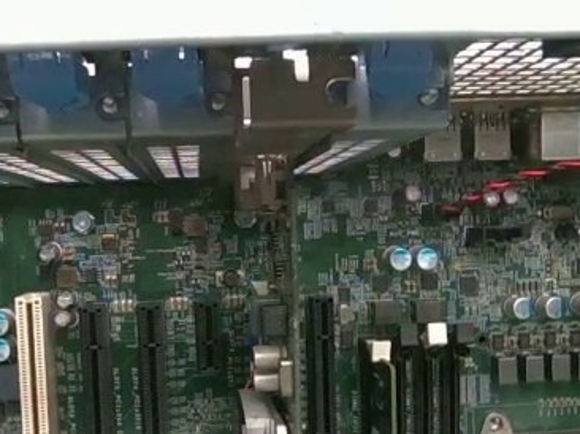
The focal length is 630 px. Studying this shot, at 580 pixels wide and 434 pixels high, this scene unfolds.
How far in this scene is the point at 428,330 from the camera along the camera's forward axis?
0.724ft

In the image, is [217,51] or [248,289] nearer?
[217,51]

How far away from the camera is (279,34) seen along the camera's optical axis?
0.081 metres

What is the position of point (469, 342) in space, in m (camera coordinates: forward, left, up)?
(0.222, -0.063, -0.044)

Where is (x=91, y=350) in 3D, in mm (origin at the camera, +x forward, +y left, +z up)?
(216, 71, -48)

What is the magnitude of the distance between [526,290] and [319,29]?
0.627 ft

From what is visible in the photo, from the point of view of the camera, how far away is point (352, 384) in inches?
9.17

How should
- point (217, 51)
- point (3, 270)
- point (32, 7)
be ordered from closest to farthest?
1. point (32, 7)
2. point (217, 51)
3. point (3, 270)

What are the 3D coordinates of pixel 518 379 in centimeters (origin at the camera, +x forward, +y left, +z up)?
(24.0, -8.6, -6.2)

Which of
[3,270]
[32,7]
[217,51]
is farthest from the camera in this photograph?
[3,270]

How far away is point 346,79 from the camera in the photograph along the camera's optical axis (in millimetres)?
122

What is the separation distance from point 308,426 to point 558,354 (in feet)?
0.322

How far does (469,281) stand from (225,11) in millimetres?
185

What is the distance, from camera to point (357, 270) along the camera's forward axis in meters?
0.235

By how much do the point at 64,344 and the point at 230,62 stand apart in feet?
0.464

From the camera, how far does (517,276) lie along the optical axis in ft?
0.799

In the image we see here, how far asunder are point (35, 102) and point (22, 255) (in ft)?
0.414

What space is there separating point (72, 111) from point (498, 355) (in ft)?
0.619

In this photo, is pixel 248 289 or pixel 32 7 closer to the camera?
pixel 32 7

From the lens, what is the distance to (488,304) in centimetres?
24.2

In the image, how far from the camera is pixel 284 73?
0.397 ft

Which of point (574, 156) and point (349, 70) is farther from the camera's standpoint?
point (574, 156)

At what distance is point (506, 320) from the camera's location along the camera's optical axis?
0.242 m
